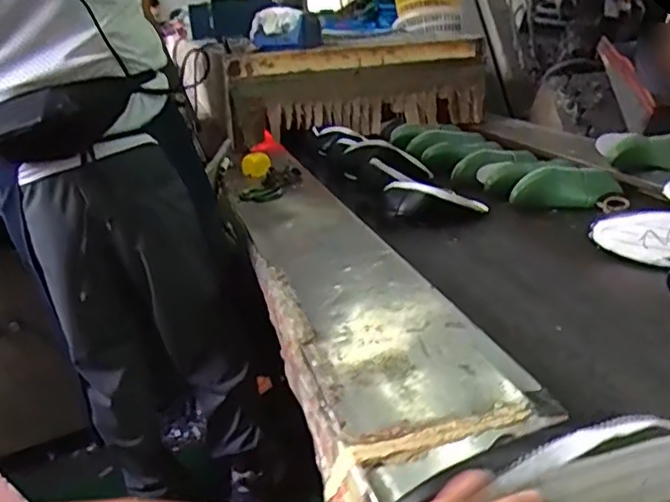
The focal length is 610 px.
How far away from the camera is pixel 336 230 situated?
113.5 centimetres

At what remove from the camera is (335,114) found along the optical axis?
215.7 cm

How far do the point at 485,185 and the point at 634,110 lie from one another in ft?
3.121

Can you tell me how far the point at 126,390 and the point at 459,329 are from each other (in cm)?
75.0

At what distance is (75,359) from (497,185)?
1.034 meters

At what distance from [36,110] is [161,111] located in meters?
0.252

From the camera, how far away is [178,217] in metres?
1.174

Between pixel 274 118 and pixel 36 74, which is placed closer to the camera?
pixel 36 74

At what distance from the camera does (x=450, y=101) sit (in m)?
2.287

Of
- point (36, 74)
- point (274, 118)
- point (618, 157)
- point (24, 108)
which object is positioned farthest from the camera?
point (274, 118)

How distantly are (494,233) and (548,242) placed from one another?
0.120 metres

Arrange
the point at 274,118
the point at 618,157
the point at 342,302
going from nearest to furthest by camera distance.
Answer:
the point at 342,302
the point at 618,157
the point at 274,118

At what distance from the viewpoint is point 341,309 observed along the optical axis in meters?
0.883

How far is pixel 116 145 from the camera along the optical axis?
1065mm

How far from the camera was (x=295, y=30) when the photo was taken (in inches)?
87.12

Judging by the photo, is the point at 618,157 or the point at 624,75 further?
the point at 624,75

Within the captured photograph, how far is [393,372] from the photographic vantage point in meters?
0.718

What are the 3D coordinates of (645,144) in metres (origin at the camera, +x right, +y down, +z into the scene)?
(0.759, -0.260, 1.481)

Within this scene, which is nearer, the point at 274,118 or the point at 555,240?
the point at 555,240

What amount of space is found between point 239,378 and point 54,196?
0.531 meters

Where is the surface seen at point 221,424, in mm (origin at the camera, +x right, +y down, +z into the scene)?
(-252, 384, 1342)

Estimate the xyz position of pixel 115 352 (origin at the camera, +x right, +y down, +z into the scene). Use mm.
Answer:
(-435, 202, 1202)

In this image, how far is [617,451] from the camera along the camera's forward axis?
452mm
